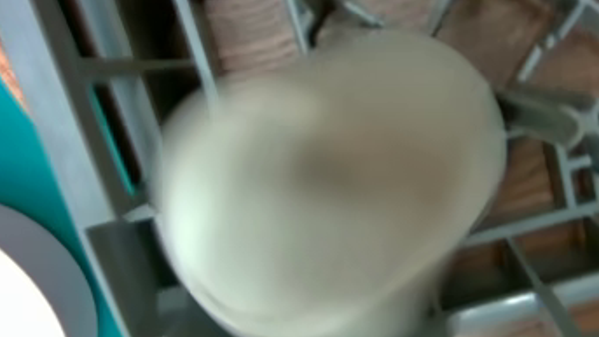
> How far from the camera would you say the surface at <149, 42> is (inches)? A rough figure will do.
8
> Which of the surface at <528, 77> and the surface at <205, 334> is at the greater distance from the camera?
surface at <528, 77>
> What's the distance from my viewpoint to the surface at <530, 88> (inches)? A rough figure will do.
7
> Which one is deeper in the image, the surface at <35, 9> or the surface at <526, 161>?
surface at <526, 161>
